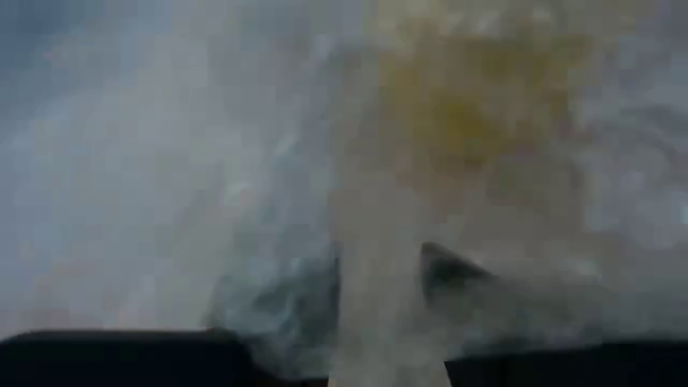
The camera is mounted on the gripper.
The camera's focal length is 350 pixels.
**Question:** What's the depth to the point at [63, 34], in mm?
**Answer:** 308 millimetres

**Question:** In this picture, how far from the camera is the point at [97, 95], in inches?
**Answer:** 10.5 inches

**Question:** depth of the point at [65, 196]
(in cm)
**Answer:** 23.1 centimetres

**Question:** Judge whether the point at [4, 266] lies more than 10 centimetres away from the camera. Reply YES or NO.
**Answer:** YES

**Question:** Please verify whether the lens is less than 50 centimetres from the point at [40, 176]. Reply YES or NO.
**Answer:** YES

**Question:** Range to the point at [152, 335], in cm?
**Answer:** 3.5 centimetres

